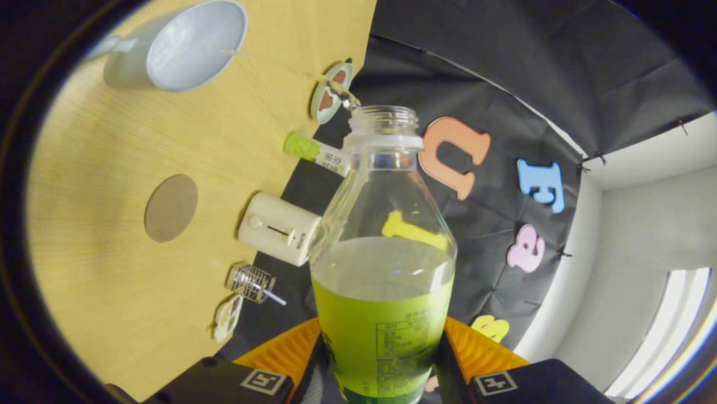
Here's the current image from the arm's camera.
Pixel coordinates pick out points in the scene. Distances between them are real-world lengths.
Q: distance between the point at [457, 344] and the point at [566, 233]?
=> 133.9 centimetres
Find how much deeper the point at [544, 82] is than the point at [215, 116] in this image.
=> 36.6 centimetres
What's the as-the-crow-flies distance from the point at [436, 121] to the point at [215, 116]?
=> 76.6 centimetres
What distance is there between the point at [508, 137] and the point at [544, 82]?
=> 37.9 centimetres
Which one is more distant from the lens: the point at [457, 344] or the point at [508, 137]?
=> The point at [508, 137]
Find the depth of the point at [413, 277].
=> 8.3 centimetres
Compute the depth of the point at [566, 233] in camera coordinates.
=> 91.3 centimetres
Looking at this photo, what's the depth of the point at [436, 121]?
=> 83.9 centimetres
